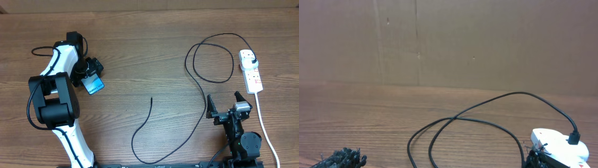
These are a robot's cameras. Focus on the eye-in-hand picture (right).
Q1. Robot self-check: advance 3.2 inches in gripper direction; still short of the strip at pixel (556, 144)? (Y/N)
A1. Y

Q2. Q: lateral offset of the strip at pixel (556, 144) from the end effector's fingertips.
A2. 7.6 inches right

